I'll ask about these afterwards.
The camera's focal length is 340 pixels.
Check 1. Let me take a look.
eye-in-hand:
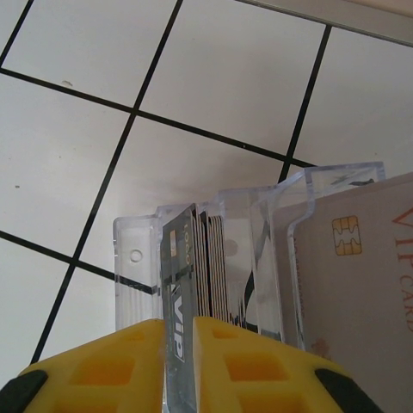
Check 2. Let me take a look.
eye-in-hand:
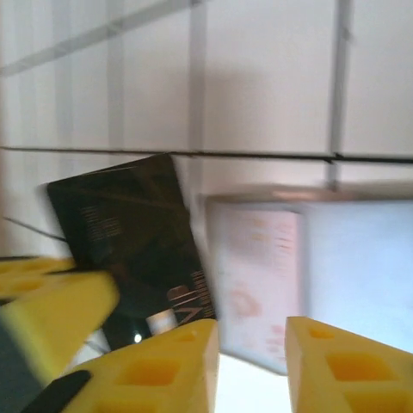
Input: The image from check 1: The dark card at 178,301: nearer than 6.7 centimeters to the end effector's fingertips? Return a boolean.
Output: true
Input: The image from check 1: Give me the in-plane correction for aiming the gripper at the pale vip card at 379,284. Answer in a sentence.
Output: Shift it 5.2 centimeters right and 1.6 centimeters up.
